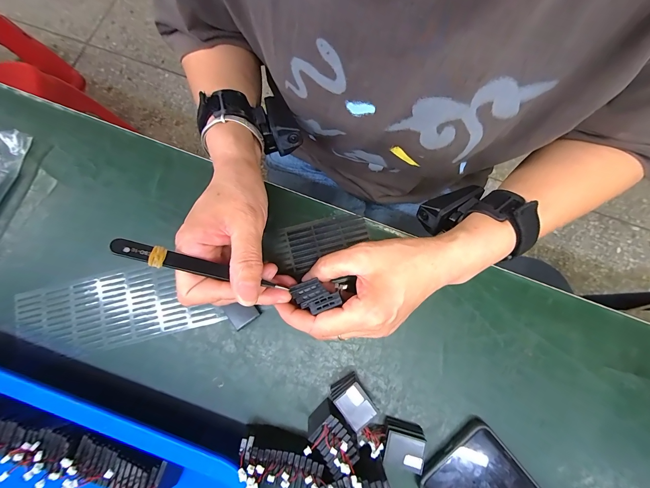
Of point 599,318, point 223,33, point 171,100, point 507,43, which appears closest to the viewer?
point 507,43

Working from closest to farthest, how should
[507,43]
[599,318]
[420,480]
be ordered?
[507,43], [420,480], [599,318]

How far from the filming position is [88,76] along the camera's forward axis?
1133 millimetres

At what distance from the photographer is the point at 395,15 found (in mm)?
188

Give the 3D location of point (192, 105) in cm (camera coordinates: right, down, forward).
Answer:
(-51.4, -53.9, 113.7)

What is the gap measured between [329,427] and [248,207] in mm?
179

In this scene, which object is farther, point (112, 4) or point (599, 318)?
point (112, 4)

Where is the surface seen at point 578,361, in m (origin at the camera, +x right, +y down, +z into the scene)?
(0.227, 0.105, 0.261)

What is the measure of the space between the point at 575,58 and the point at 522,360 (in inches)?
9.25

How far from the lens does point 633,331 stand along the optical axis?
26.8 cm

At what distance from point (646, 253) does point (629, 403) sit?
1.057 m

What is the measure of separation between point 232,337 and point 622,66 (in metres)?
0.339

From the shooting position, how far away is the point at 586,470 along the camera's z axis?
245mm

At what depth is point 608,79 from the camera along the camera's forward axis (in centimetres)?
18.3

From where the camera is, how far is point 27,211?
29.0cm

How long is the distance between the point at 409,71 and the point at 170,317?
0.952ft

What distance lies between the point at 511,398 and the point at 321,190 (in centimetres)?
33.7

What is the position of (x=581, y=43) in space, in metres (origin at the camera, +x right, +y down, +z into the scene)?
(0.158, -0.123, 0.180)

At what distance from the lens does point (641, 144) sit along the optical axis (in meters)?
0.239

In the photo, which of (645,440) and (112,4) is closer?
(645,440)

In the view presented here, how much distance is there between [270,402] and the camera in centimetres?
25.9

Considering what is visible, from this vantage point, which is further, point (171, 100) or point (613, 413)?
point (171, 100)

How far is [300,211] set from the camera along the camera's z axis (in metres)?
0.291
